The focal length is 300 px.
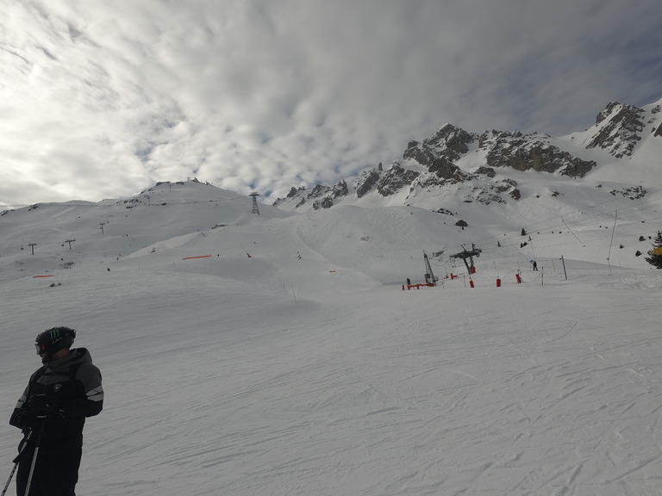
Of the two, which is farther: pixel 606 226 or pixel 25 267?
pixel 25 267

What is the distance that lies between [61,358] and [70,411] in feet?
1.78

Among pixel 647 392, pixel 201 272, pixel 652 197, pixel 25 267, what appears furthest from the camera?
pixel 652 197

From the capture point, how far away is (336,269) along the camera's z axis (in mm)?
36094

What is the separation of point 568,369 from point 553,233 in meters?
56.7

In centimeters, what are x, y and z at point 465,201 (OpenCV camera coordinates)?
(3625, -1239, 7981)

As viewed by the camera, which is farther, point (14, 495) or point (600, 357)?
point (600, 357)

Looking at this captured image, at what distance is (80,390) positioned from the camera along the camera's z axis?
9.98ft

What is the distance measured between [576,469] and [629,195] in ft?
337

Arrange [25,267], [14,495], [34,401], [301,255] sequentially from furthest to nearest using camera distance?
[25,267]
[301,255]
[14,495]
[34,401]

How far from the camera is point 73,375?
3041 millimetres

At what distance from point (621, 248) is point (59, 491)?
53561 mm

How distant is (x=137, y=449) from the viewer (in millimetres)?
4793

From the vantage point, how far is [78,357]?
3.18 meters

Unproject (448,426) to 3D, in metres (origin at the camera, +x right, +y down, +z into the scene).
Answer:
(1.82, 2.77, 4.61)

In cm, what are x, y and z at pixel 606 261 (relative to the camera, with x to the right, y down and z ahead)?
(3347, 162, 3609)

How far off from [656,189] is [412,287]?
87600 millimetres

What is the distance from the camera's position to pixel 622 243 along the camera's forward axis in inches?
1574

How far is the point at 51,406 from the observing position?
288 centimetres

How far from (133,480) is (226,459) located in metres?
1.22

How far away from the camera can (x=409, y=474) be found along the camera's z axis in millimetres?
3670

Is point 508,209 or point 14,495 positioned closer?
point 14,495

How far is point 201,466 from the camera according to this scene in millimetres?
4203
